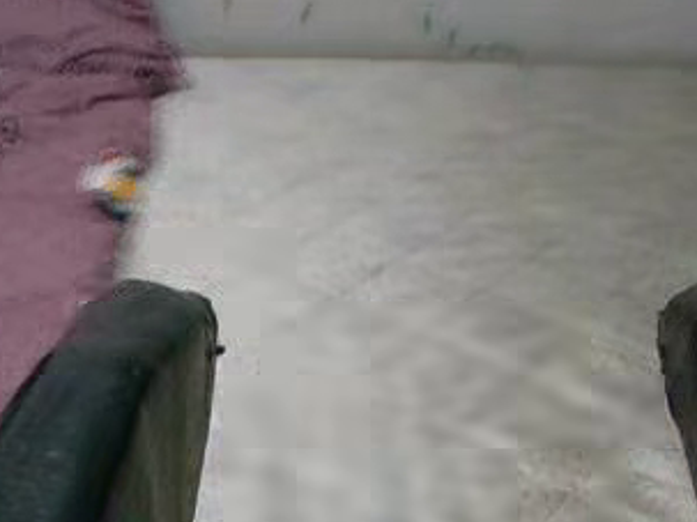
Taking depth into account, what's the distance between the spot at x=435, y=256 and the spot at x=37, y=235, in millimetres? A rough figure will do.
The vector from the spot at x=435, y=256 to the spot at x=37, y=235 has a length of 378 mm.
Compare the spot at x=226, y=116 with the spot at x=594, y=394: which one is closer to the camera?
When the spot at x=226, y=116 and the spot at x=594, y=394 are compared by distance to the camera, the closer is the spot at x=594, y=394.
Distance from the spot at x=226, y=116 to the spot at x=431, y=405, in millimetres? A rough figure will do.
The segment joining the spot at x=431, y=405 and the spot at x=226, y=116 has a length of 600 mm.
What's the range from the camera to the spot at x=410, y=341, in millimetres? A rough figure will do.
The photo places the spot at x=410, y=341 at a depth of 801 mm.
How much distance separates the camera from the spot at x=435, y=256, in millimetres? A rough figure will do.
The camera depth at the spot at x=435, y=256 is 921 mm.
At what distance from the camera does the spot at x=431, y=405 appear, in millimetres? A rough figure will do.
Relative to the camera, the spot at x=431, y=405 sits at a depth of 729 mm.
Which of the spot at x=37, y=235 and the spot at x=265, y=417 is at the front, depth-wise?
Of the spot at x=37, y=235 and the spot at x=265, y=417, the shallower in depth is the spot at x=265, y=417.
